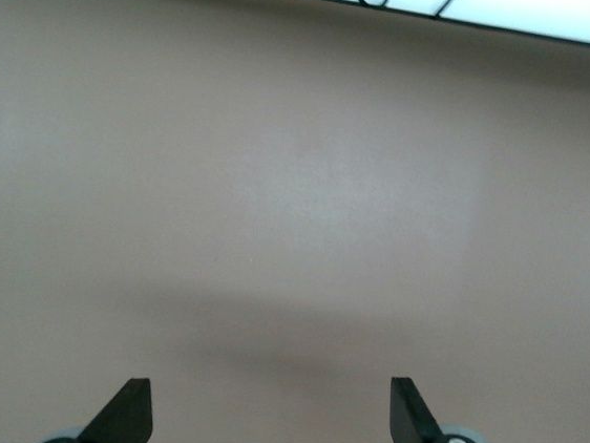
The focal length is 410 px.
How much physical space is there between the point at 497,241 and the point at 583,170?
14.5 centimetres

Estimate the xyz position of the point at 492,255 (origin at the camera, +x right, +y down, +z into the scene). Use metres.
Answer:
(0.254, 0.044, 0.518)

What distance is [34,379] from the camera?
1.727ft

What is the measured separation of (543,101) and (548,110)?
14 mm

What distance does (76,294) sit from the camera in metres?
0.530

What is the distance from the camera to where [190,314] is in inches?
20.68

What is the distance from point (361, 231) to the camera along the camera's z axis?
52.4 centimetres

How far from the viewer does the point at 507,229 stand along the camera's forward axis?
51.9cm

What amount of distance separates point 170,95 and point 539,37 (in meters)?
0.482

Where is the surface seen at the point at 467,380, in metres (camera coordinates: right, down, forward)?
(0.221, 0.204, 0.512)

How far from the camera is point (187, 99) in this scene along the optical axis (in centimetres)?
53.8

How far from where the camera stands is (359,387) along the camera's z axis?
0.515m

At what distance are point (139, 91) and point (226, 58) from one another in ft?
0.405

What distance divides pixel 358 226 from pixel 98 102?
14.97 inches

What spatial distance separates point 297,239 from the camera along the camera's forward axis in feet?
1.727

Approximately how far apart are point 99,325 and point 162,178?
0.687 ft

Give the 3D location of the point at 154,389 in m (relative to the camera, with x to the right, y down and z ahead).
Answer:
(-0.182, 0.219, 0.522)

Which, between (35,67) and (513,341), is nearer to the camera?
(513,341)

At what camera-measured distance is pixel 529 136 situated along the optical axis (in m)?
0.524
